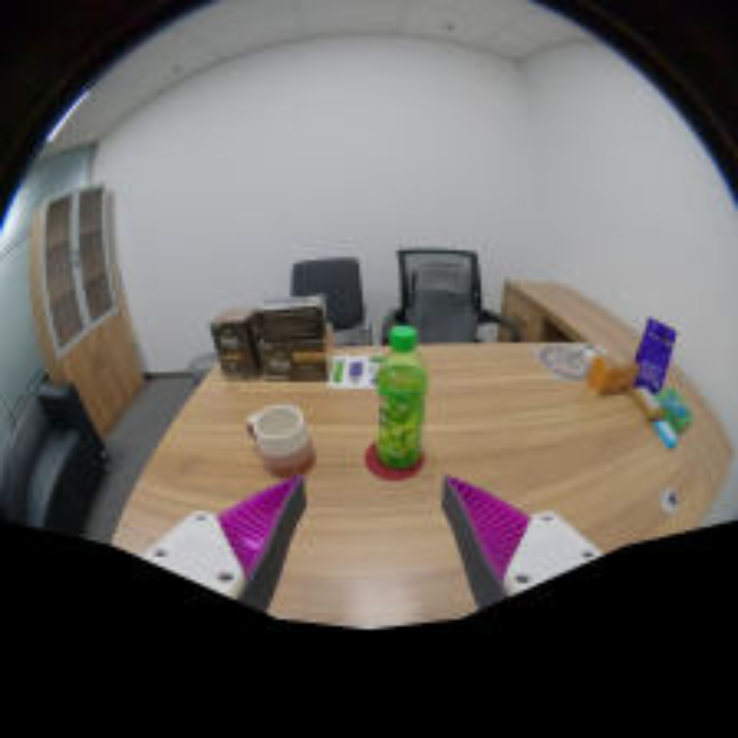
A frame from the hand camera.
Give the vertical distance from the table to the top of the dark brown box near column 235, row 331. approx. 15.0 cm
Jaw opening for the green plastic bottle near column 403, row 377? approx. 5.2 cm
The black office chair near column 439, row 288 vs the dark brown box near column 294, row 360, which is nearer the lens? the dark brown box
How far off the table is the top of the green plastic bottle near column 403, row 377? approx. 19.7 cm
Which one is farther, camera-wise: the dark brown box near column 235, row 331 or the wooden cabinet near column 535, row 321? the wooden cabinet
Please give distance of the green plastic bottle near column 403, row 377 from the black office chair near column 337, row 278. approx. 125.2 cm
